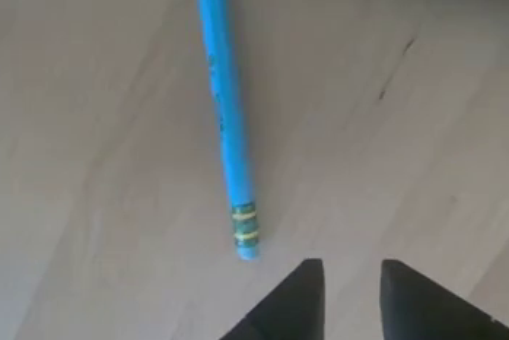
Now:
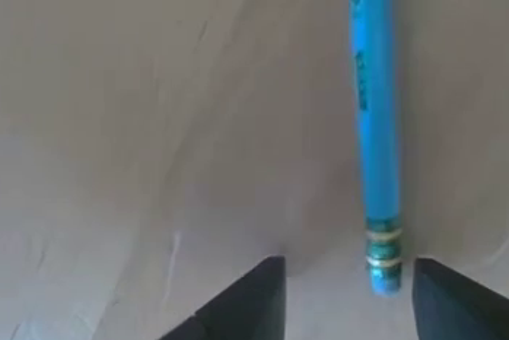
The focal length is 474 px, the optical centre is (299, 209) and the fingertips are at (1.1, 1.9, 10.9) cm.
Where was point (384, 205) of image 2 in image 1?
[242, 194]
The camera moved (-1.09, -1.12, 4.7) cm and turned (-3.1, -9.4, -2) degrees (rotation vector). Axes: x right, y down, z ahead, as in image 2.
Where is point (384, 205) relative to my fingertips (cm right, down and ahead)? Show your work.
Match in image 1: (242, 194)
Lens distortion: small
With the camera's turn undone = (242, 194) rotated by (3.1, 9.4, 2) degrees = (321, 168)
Shift in x = 321 - 384 = -63 px
Pixels from centre = 321 - 299 = 22 px
Depth = (focal length * move right - pixels from centre * move ahead) / shift = (474 * (-1.09) - 22 * 4.7) / (-63) = (-516.66 - 103.4) / (-63) = -620.06 / (-63) = 9.8 cm
Right of the camera = (x - centre x) * depth / focal length = (384 - 299) * 9.8 / 474 = 1.8 cm
Down from the camera = (y - centre y) * depth / focal length = (205 - 209) * 9.8 / 474 = -0.1 cm
Offset = (right, down, depth) - fingertips = (1.8, -0.1, 9.8) - (1.1, 1.9, 10.9) = (0.7, -2.0, -1.1) cm
Is that point where the fingertips would close? no
